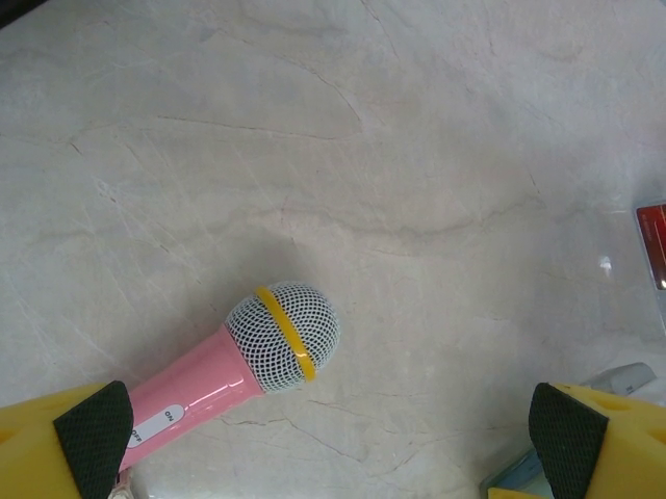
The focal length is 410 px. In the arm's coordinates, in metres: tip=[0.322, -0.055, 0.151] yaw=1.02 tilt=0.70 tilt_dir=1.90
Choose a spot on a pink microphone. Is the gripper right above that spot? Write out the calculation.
Pink microphone: pixel (261, 352)
Spot straight below the gripper: (221, 342)
Offset right in the picture ≈ 0.014 m
Offset up in the picture ≈ -0.004 m
Picture right, in the arm's axes = (cos(yaw), sin(yaw)) = (cos(1.02), sin(1.02)) = (0.523, 0.852)
Picture up, in the arm's axes = (-sin(yaw), cos(yaw)) = (-0.852, 0.523)
Move = offset right × picture right + offset up × picture up = 0.014 × (0.523, 0.852) + (-0.004) × (-0.852, 0.523) = (0.011, 0.010) m
Target = tip + move = (0.322, -0.055) + (0.011, 0.010) = (0.333, -0.045) m
Distance to move = √(0.011² + 0.010²) = 0.015 m
Lined up (within 0.02 m)? 0.015 < 0.02, so yes
